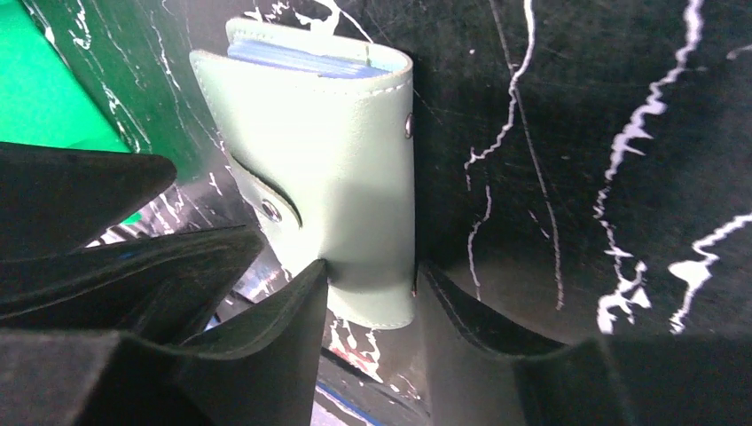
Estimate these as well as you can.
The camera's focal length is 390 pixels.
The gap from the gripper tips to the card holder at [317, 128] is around 2.4 inches.
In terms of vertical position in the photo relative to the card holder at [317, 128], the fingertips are further down.
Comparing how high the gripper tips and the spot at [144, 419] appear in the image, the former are higher.
